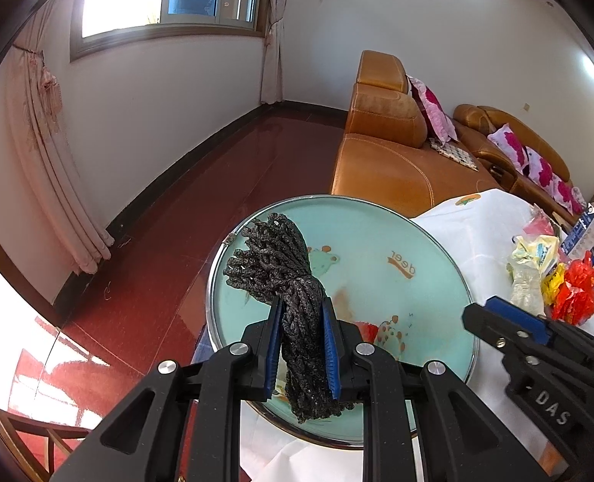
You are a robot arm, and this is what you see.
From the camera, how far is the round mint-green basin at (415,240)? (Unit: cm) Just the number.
22.3
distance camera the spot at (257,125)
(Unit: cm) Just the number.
200.4
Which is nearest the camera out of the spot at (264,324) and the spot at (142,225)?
spot at (264,324)
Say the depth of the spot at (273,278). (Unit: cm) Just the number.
12.6
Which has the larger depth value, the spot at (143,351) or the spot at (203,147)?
spot at (203,147)
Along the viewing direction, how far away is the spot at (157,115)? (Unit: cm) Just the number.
91.5
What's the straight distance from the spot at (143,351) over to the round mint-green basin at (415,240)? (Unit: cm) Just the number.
82.0
